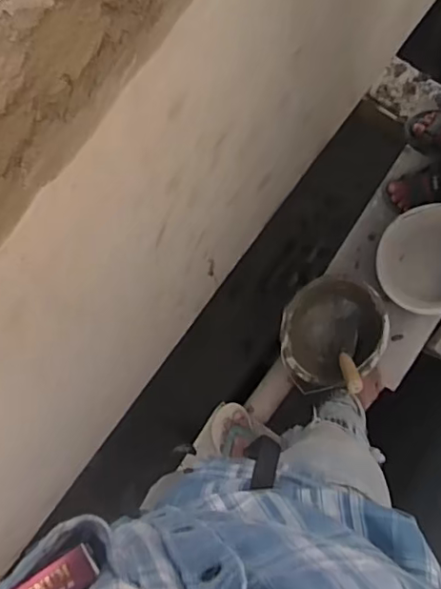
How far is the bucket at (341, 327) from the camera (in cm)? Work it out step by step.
Opposite edges: (334, 275), (334, 389)
Physical span ≈ 27.1 cm
Span in the image = 389 − 275 = 114 px
Focal length ≈ 550 px
Distance from the camera = focal length × physical span / span in the image = 550 × 27.1 / 114 = 130.7 cm
